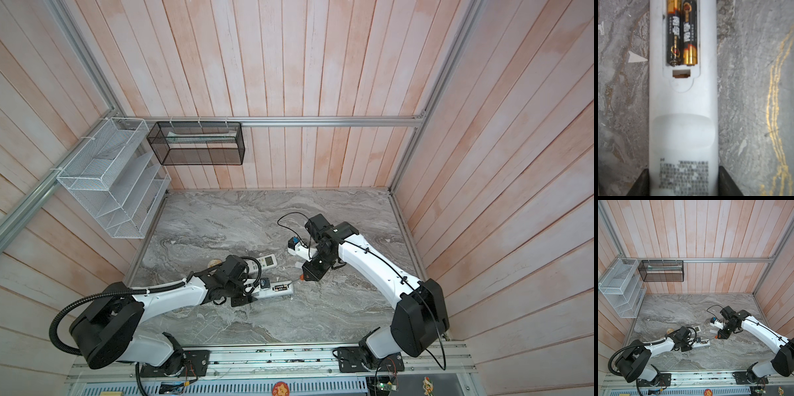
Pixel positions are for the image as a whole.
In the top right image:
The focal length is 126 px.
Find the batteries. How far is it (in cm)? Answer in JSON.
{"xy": [681, 29], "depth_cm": 8.5}
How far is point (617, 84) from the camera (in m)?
0.115
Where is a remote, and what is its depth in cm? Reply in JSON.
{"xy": [683, 111], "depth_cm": 8.1}
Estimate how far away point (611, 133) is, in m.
0.115
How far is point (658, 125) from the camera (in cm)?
8.4
